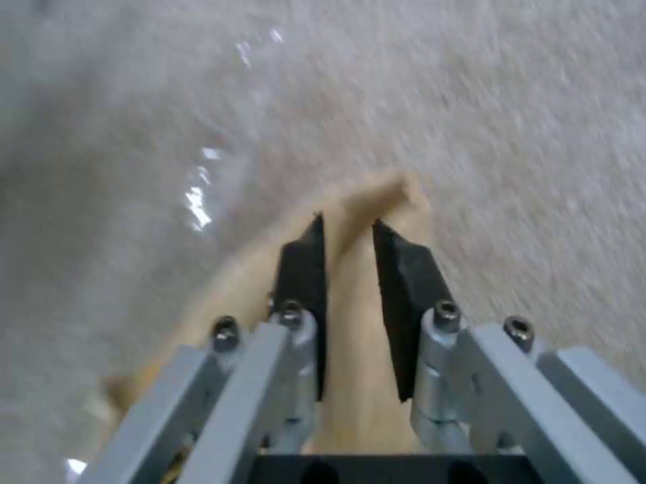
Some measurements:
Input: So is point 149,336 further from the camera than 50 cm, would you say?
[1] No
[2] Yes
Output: [1] No
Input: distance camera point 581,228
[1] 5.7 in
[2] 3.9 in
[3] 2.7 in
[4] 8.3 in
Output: [4] 8.3 in
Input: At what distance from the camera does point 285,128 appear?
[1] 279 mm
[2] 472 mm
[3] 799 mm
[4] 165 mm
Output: [1] 279 mm
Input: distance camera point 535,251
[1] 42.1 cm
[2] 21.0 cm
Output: [2] 21.0 cm
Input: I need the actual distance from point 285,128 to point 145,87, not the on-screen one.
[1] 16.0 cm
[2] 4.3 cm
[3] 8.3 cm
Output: [1] 16.0 cm
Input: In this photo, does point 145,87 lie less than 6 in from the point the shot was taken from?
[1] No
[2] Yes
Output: [1] No
